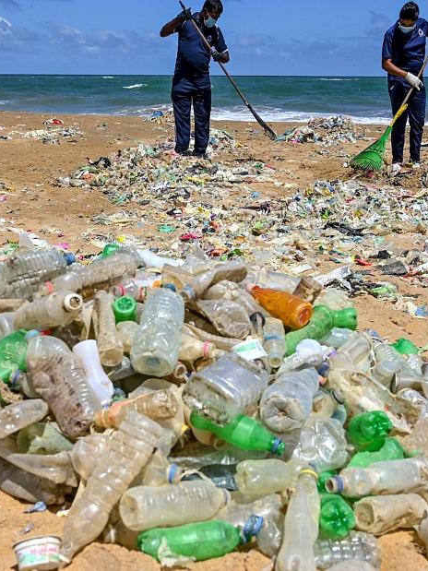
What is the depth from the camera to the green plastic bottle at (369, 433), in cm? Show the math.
Opposite edges: (346, 429), (392, 429)
Physical size across the line of sight: about 20.4 cm
Apparent size = 392 - 346 = 46 px
Focal length: about 620 px
Depth = focal length * physical size / apparent size = 620 * 20.4 / 46 = 275.0 cm
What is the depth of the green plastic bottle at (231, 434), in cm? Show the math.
Opposite edges: (189, 414), (285, 446)
Physical size across the line of sight: about 41.7 cm
Apparent size = sqrt((285 - 189)^2 + (446 - 414)^2) = 101 px
Depth = focal length * physical size / apparent size = 620 * 41.7 / 101 = 256.0 cm
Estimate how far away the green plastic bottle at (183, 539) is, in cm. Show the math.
Opposite edges: (140, 550), (241, 535)
Physical size across the line of sight: about 38.6 cm
Apparent size = sqrt((241 - 140)^2 + (550 - 535)^2) = 102 px
Depth = focal length * physical size / apparent size = 620 * 38.6 / 102 = 234.6 cm
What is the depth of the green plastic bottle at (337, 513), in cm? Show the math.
Opposite edges: (333, 494), (333, 539)
Physical size across the line of sight: about 17.5 cm
Apparent size = 539 - 494 = 45 px
Depth = focal length * physical size / apparent size = 620 * 17.5 / 45 = 241.1 cm
